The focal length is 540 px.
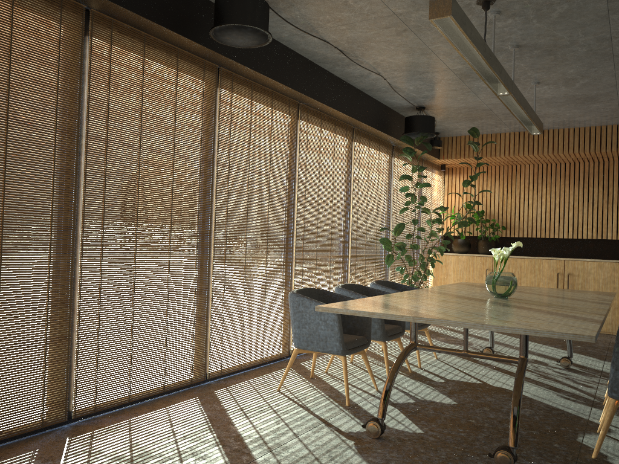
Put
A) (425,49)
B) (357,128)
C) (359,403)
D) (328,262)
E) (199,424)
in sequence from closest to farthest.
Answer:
(199,424)
(359,403)
(425,49)
(328,262)
(357,128)

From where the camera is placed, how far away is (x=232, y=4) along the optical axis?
4.21 metres

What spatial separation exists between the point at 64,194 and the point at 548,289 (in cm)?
545

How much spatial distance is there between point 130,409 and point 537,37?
5.08 meters

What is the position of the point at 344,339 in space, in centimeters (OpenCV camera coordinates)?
(32, 99, 492)

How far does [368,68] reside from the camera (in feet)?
21.0

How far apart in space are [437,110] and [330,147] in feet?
7.19

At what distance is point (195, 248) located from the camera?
4984mm

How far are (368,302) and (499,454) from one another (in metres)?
1.41

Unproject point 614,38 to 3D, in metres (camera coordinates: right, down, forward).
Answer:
(2.98, -1.90, 5.24)

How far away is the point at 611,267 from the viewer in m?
9.19

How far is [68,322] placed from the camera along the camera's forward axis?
388 centimetres

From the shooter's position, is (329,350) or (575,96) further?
(575,96)

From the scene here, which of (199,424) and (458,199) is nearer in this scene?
(199,424)

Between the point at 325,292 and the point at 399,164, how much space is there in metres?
4.45

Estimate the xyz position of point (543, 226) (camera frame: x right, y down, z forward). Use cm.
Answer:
(451, -10, 1033)

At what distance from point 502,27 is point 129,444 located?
477cm

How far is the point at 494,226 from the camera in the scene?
10803 mm

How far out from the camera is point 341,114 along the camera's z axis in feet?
22.8

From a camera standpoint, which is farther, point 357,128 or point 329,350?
point 357,128

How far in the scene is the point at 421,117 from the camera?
26.0 feet

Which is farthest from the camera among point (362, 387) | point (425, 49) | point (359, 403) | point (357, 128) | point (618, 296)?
point (618, 296)

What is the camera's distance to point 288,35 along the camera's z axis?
17.9 ft
